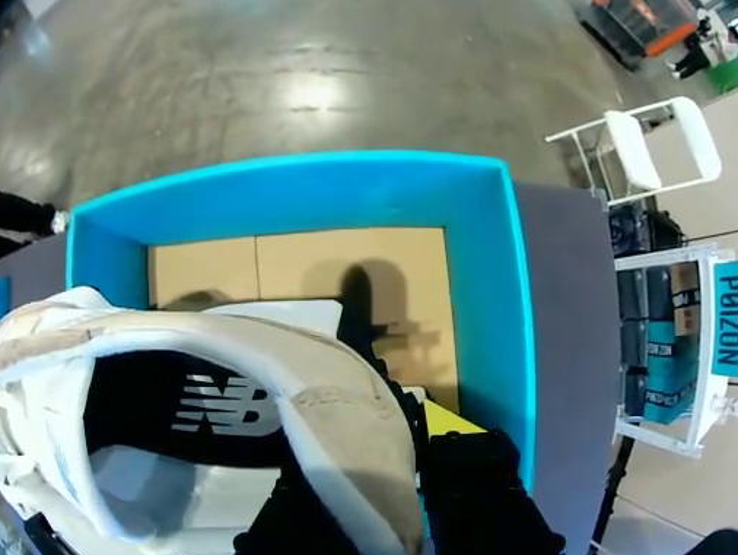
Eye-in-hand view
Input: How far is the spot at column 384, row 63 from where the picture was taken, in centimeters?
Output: ~124.1 centimeters
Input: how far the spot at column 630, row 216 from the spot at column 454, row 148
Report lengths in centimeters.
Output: ~91.4 centimeters
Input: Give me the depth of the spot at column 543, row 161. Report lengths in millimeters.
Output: ~1301 millimeters
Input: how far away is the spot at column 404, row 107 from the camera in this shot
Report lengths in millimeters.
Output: ~1223 millimeters
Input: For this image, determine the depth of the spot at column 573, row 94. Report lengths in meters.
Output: ~1.424 meters
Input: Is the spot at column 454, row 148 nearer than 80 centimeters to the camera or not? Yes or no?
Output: no
